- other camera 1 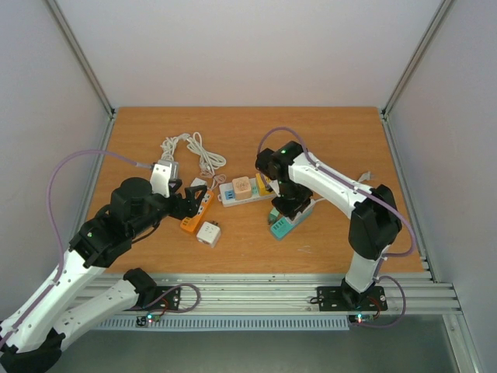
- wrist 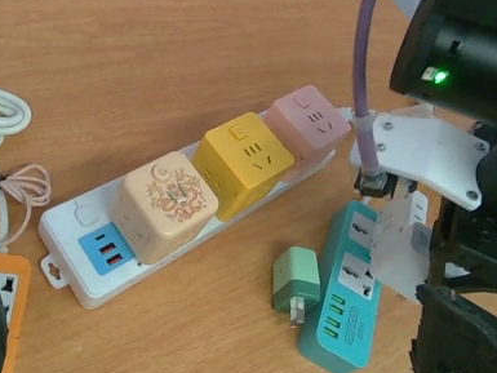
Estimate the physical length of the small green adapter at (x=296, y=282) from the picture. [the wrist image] Probably 6.2 centimetres.
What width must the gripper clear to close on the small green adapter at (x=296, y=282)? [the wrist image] 4.0 centimetres
